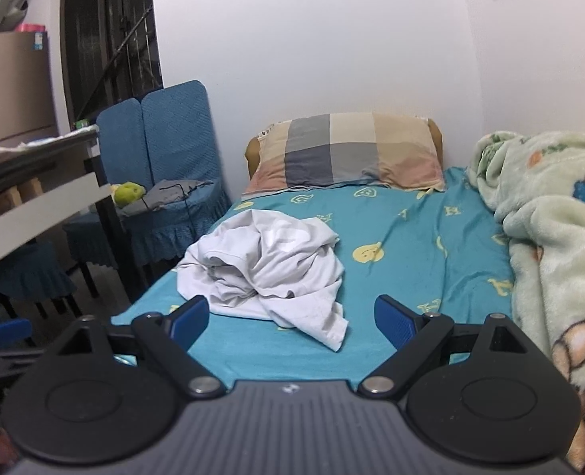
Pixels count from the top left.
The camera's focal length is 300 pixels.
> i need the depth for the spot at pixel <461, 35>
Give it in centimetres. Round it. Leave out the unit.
98
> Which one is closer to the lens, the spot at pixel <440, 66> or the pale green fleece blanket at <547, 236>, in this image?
pale green fleece blanket at <547, 236>
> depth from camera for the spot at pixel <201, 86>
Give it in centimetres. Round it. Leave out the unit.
128
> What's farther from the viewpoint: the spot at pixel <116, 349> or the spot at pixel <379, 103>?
spot at pixel <379, 103>
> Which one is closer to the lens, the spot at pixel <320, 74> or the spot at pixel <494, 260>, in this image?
spot at pixel <494, 260>
